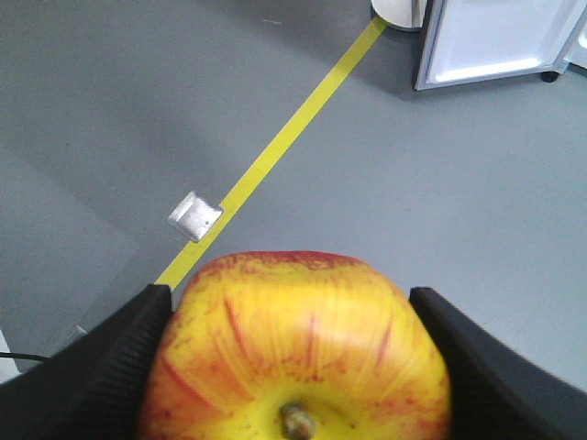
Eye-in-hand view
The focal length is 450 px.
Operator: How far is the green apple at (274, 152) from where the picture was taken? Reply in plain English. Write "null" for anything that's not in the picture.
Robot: null
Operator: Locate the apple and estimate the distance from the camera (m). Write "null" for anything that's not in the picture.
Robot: (298, 348), 0.09 metres
